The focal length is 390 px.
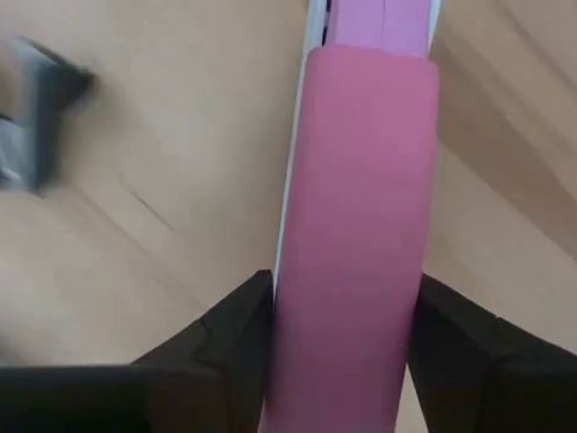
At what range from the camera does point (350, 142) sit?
0.287ft

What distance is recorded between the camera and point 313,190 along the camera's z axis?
0.09 metres

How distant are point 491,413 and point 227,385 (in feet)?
0.14

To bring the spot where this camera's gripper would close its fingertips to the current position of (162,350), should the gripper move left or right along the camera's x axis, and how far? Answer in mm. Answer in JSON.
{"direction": "left", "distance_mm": 34}

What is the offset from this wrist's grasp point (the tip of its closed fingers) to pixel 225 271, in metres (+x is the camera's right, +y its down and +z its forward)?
(-0.040, 0.003, 0.053)

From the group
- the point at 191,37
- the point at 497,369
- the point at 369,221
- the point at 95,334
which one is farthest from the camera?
the point at 95,334

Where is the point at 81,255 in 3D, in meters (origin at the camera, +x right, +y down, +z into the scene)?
(-0.086, 0.016, 0.163)

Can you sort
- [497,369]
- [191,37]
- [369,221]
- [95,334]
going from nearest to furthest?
1. [497,369]
2. [369,221]
3. [191,37]
4. [95,334]

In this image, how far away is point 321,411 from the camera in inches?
3.36

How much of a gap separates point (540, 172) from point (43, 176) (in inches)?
7.49

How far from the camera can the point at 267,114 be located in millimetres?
150

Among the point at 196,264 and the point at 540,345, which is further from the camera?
the point at 196,264

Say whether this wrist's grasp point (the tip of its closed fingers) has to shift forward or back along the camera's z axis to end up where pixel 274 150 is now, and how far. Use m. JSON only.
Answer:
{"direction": "forward", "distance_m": 0.044}

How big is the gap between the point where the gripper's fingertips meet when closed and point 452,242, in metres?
0.07

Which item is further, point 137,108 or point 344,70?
point 137,108

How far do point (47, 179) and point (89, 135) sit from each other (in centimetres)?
2.3

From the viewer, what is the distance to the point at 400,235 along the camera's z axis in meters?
0.09

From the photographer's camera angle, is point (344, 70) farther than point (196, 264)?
No

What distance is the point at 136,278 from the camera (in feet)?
0.54

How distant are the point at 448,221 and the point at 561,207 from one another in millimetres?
45

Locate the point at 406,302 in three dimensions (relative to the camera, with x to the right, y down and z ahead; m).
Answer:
(0.026, 0.019, 0.085)

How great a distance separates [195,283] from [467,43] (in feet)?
0.46

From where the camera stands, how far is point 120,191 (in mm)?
158

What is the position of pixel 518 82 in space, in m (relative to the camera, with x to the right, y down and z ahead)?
(0.087, -0.051, 0.143)

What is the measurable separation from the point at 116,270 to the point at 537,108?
17.9cm

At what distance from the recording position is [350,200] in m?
0.09

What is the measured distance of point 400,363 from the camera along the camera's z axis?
86 mm
